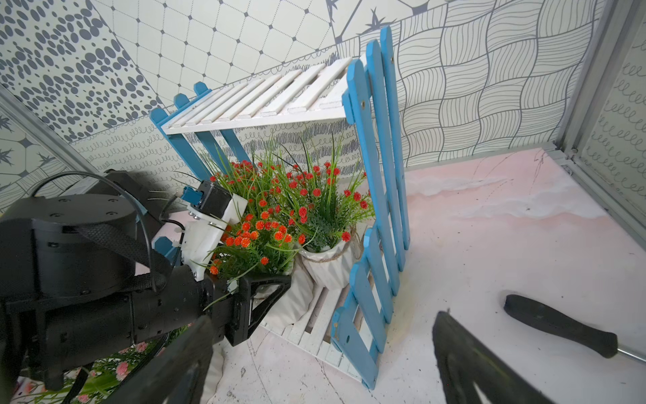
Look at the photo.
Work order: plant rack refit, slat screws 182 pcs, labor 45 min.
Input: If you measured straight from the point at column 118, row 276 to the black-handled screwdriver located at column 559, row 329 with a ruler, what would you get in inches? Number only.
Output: 16.5
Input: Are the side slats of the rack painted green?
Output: No, they're blue.
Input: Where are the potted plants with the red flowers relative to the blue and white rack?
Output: They are on the lower shelf of the rack, under its top shelf.
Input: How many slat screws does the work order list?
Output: The work order lists 182 slat screws.
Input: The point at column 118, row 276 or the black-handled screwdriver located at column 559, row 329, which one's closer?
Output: point at column 118, row 276
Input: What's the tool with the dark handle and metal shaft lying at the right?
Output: A screwdriver.
